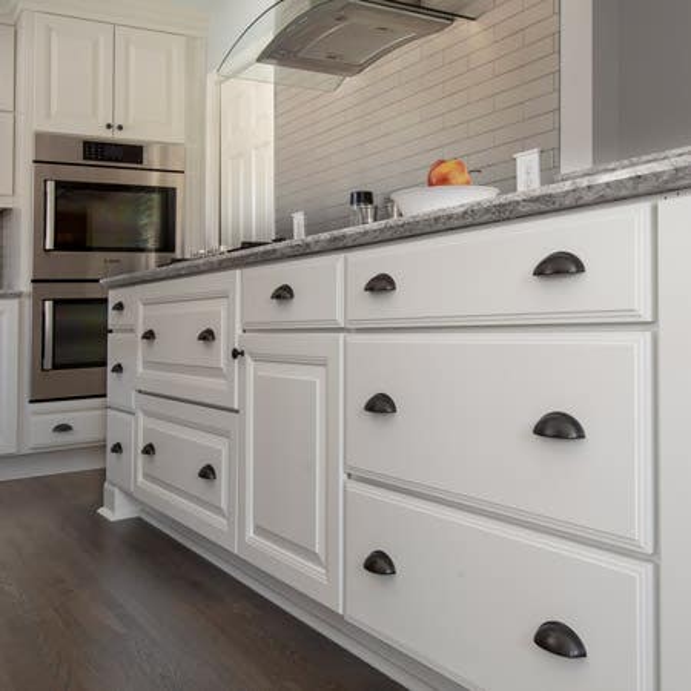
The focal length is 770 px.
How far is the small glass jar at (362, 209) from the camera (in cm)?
240.4
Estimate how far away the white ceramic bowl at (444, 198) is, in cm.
168.9
